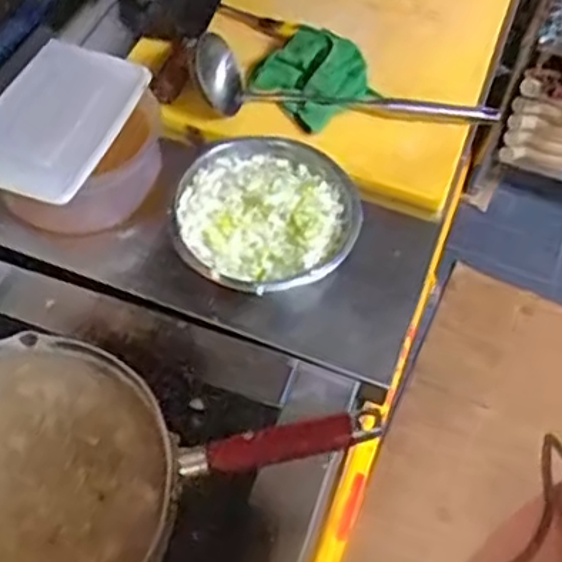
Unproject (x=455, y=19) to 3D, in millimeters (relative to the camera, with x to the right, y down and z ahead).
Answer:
(225, -336, 1064)

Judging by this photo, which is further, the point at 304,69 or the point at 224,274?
the point at 304,69

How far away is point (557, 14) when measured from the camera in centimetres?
139.0

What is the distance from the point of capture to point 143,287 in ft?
2.719

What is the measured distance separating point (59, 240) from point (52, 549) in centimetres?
35.2

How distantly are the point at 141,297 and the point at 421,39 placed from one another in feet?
1.781

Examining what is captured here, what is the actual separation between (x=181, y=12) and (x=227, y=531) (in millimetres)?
626

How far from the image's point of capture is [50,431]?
661 millimetres

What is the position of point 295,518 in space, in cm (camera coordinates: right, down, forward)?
(1.2, 19.5, 71.3)

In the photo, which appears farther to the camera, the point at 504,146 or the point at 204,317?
the point at 504,146

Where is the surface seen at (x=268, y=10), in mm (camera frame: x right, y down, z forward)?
(-16, -362, 1107)

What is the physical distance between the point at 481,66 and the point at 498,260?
666 millimetres

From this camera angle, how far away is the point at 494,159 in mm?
1696

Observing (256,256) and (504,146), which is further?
(504,146)

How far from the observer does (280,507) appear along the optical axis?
0.713m

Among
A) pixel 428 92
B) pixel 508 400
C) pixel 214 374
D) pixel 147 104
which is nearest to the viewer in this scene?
pixel 214 374

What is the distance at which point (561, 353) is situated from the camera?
164.0 cm

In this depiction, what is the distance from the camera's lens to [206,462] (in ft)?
2.051

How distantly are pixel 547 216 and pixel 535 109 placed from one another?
0.979 feet

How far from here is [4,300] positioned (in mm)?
799

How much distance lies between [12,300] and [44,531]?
26.2cm

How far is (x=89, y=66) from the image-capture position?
86.8 centimetres

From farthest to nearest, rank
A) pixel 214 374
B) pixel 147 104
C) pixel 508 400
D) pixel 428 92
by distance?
1. pixel 508 400
2. pixel 428 92
3. pixel 147 104
4. pixel 214 374
